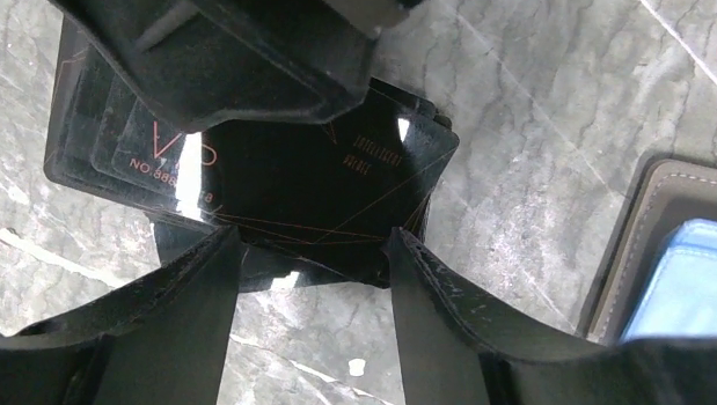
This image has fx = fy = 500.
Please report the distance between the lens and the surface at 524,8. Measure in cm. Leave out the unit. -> 13.9
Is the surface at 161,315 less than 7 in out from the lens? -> yes
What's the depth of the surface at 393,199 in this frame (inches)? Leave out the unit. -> 5.9
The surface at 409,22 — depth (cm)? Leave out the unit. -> 14.1
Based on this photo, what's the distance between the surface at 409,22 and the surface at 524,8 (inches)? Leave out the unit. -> 1.3
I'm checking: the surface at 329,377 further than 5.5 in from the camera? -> yes
